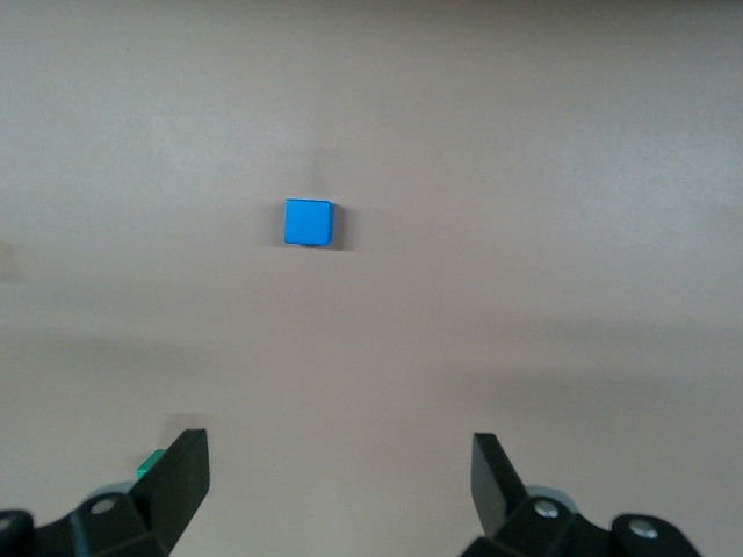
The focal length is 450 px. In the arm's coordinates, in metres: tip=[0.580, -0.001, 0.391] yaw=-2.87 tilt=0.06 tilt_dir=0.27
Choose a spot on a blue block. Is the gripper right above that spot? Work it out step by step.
Blue block: at (308, 217)
Where the gripper would land: (381, 291)
Error right in the image: about -0.076 m
Error up in the image: about 0.091 m
Image right, in the arm's axes = (cos(yaw), sin(yaw)) = (cos(-2.87), sin(-2.87)) = (-0.963, -0.268)
Image up, in the arm's axes = (-sin(yaw), cos(yaw)) = (0.268, -0.963)
Move = error right * image right + error up * image up = -0.076 * (-0.963, -0.268) + 0.091 * (0.268, -0.963) = (0.098, -0.067) m
New position = tip + move = (0.580, -0.001) + (0.098, -0.067) = (0.678, -0.068) m
Length of the move = sqrt(0.098^2 + (-0.067)^2) = 0.119 m
Lined up (within 0.02 m)? 0.119 >= 0.02, so no
